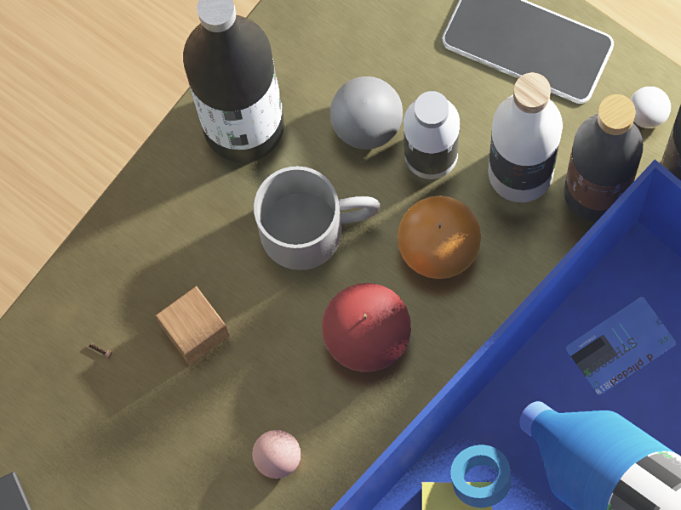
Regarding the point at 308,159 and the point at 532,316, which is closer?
the point at 532,316

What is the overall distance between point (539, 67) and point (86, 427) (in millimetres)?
533

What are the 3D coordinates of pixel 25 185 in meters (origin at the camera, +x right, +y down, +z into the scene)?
(-0.397, -0.088, 2.934)

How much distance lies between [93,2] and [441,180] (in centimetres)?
98.3

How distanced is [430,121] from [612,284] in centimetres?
23.9

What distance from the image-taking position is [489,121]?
7.061ft

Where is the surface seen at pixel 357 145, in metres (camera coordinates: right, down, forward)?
(0.016, -0.099, 2.112)

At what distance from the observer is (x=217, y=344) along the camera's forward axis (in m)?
2.10

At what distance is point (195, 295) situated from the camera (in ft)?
6.80

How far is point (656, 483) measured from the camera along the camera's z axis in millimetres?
1856

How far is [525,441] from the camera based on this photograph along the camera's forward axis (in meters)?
2.07

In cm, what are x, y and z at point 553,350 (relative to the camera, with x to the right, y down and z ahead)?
(19.2, 8.6, 209.2)

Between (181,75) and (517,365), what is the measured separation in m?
1.00

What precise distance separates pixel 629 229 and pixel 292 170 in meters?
0.32

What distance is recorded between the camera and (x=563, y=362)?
2.09m

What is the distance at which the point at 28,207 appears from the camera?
2.93 meters

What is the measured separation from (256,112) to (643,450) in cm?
44.9

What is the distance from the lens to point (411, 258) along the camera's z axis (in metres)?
2.07

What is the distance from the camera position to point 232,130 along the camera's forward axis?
205.7 cm

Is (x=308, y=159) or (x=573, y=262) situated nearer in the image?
(x=573, y=262)
